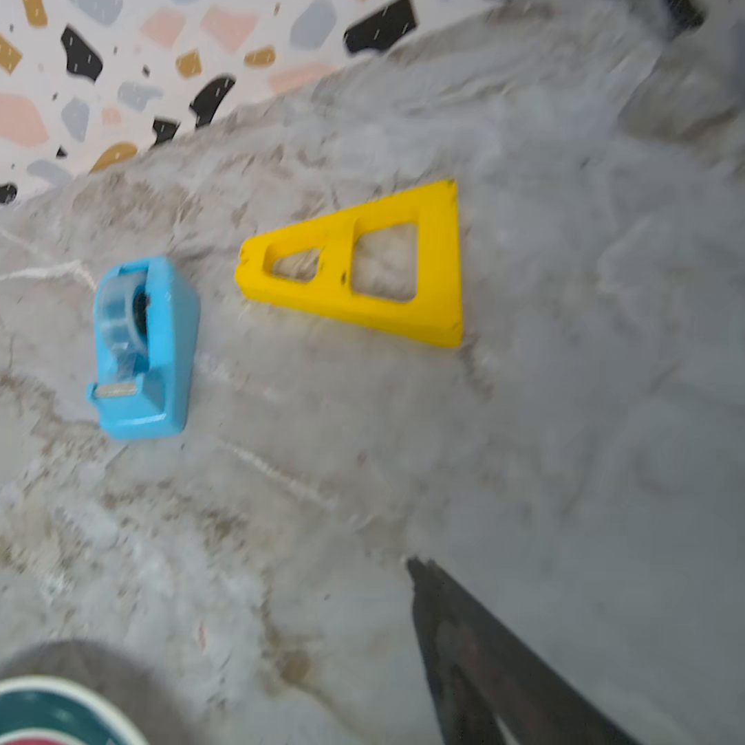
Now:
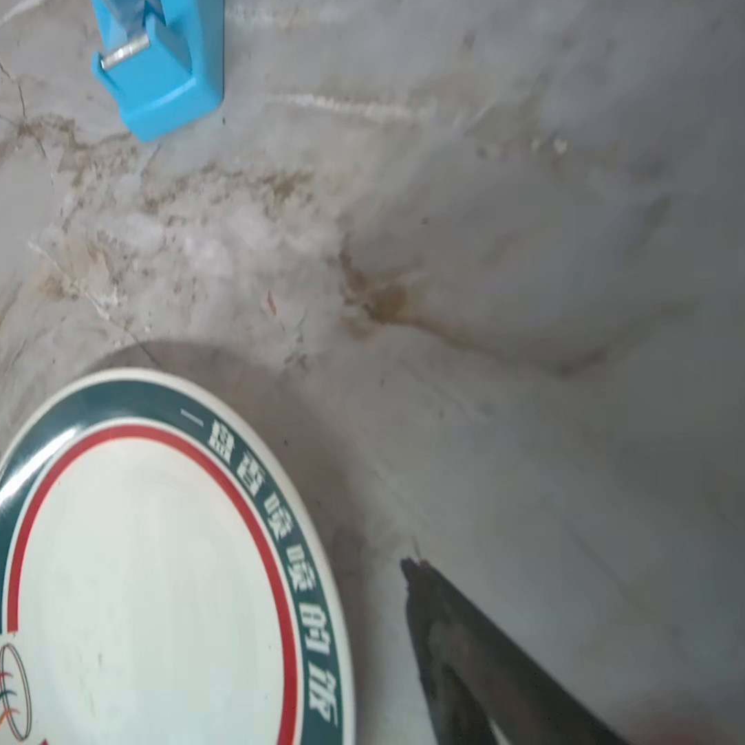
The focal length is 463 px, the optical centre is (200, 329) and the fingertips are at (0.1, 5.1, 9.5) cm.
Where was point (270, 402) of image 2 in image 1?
[188, 739]
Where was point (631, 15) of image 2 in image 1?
[459, 483]
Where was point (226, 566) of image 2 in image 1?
out of view
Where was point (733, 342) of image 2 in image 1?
out of view
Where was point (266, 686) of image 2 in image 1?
out of view
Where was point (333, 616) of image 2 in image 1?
out of view
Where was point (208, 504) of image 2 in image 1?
out of view
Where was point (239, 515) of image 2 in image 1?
out of view
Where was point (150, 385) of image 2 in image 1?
[82, 708]
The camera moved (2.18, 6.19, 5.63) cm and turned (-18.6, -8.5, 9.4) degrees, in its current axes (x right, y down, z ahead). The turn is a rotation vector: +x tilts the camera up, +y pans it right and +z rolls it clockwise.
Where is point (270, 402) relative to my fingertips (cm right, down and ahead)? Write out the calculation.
In image 1: (188, 739)
Lens distortion: small, but non-square pixels can throw off triangulation
Depth by eye ≈ 17.4 cm
Right of the camera = (x − centre x) × depth / focal length = (270 − 200) × 17.4 / 463 = 2.6 cm
Down from the camera = (y − centre y) × depth / focal length = (402 − 329) × 17.4 / 463 = 2.7 cm
From the fingertips = (right, down, depth) − fingertips = (2.6, 2.7, 17.4) − (0.1, 5.1, 9.5) = (2.5, -2.4, 7.9) cm
Between the fingers? no
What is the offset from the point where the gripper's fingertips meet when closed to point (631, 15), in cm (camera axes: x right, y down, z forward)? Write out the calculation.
In image 1: (459, 483)
Lens distortion: small, but non-square pixels can throw off triangulation
Depth by eye ≈ 13.3 cm
Right of the camera ≈ 12.4 cm
Down from the camera ≈ -8.4 cm
From the fingertips = (right, down, depth) − fingertips = (12.4, -8.4, 13.3) − (0.1, 5.1, 9.5) = (12.3, -13.5, 3.8) cm
Between the fingers? no
